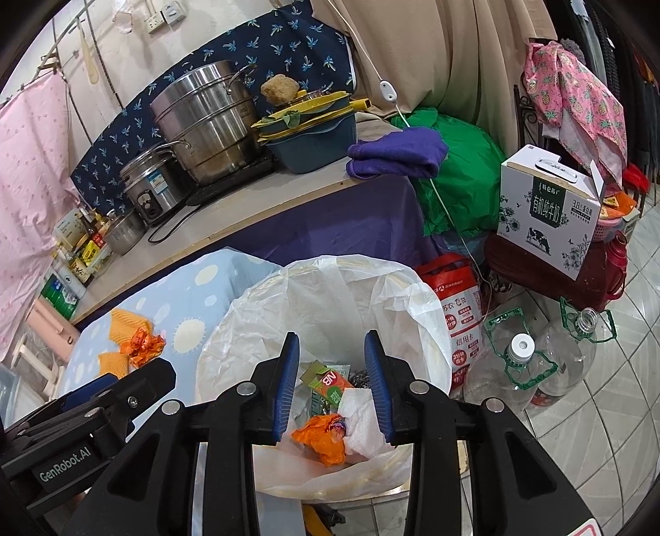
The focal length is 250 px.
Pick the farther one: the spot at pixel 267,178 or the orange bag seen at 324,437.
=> The spot at pixel 267,178 is further.
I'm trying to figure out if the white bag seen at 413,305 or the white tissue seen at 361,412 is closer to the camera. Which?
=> The white bag is nearer.
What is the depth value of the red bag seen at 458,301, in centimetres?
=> About 71.8 centimetres from the camera.
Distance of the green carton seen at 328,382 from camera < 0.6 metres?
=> Yes.
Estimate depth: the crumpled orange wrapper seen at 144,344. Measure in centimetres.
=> Around 29.8 centimetres.
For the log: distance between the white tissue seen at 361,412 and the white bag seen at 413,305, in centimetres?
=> Straight line: 17.2 centimetres.
